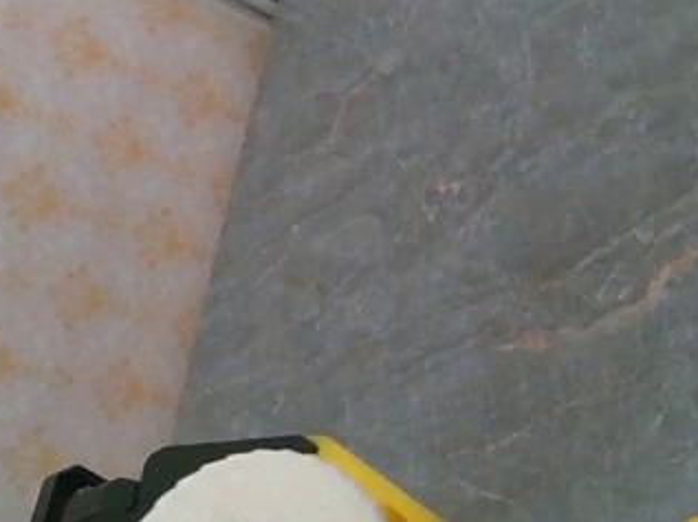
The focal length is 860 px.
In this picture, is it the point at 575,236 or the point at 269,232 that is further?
the point at 269,232

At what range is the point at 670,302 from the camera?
1.334 feet

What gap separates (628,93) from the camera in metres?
0.458

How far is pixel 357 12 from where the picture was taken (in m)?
0.697

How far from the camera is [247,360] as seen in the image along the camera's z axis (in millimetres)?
685

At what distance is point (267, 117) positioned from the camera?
0.769 meters

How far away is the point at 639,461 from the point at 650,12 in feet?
0.775

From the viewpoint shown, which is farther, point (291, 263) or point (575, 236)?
point (291, 263)

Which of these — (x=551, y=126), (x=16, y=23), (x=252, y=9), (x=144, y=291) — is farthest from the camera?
(x=252, y=9)

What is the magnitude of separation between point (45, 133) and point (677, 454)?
1.886 feet

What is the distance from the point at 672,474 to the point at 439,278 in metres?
0.193

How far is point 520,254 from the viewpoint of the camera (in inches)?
19.24

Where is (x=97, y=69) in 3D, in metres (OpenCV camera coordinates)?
(-0.227, -0.173, 0.766)

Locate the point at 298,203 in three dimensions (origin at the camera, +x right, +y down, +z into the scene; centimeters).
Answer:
(-4.1, -4.6, 68.8)

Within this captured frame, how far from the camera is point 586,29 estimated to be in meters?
0.495

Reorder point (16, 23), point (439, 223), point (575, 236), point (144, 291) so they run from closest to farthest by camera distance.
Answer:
1. point (575, 236)
2. point (439, 223)
3. point (16, 23)
4. point (144, 291)

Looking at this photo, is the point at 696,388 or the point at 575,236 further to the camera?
the point at 575,236

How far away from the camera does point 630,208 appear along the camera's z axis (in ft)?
1.439

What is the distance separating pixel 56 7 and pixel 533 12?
432 millimetres

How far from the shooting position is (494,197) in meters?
0.517

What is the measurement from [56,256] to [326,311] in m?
0.274

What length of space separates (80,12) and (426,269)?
42.2 cm

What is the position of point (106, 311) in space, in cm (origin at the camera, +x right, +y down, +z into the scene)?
(-21.8, 4.5, 77.2)
